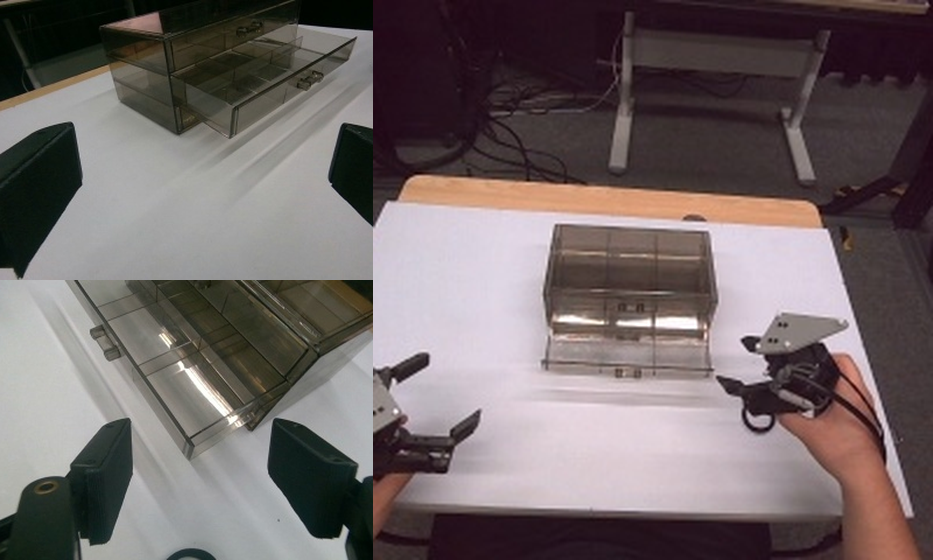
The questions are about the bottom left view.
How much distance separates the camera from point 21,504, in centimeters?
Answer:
Point 21,504 sits about 5.8 cm away.
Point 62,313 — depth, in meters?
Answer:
0.267 m or so.
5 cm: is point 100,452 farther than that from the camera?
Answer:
Yes.
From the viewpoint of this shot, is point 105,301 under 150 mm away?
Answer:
No.
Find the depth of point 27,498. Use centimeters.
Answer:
I'd say 6.0 cm.
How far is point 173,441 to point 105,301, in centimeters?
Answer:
Close to 18.8 cm.
